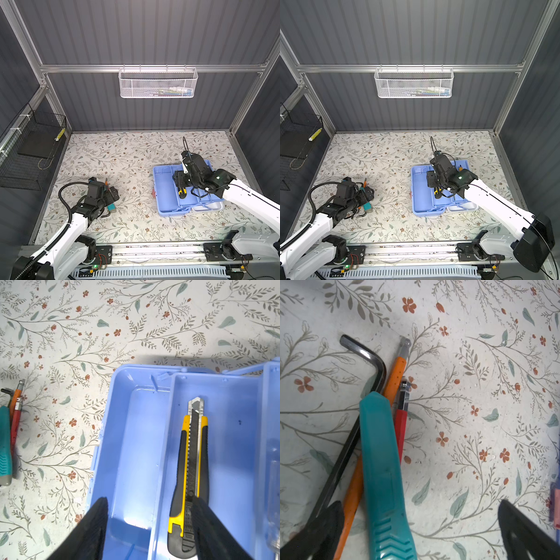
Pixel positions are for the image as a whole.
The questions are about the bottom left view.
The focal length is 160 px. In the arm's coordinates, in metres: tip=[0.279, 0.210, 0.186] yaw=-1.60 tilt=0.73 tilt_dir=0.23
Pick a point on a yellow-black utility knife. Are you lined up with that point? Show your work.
Yellow-black utility knife: pixel (193, 454)
Spot straight below the gripper: (166, 482)
Gap right in the picture ≈ 0.032 m
Gap up in the picture ≈ 0.030 m
Picture right, in the arm's axes = (cos(yaw), sin(yaw)) = (cos(-1.60), sin(-1.60)) = (-0.029, -1.000)
Picture up, in the arm's axes = (-sin(yaw), cos(yaw)) = (1.000, -0.029)
Move = gap right * picture right + gap up * picture up = 0.032 * (-0.029, -1.000) + 0.030 * (1.000, -0.029) = (0.029, -0.033) m
Target = tip + move = (0.279, 0.210) + (0.029, -0.033) = (0.308, 0.177) m
Length of the move = sqrt(0.029^2 + (-0.033)^2) = 0.044 m
Lined up (within 0.02 m)? 0.044 >= 0.02, so no
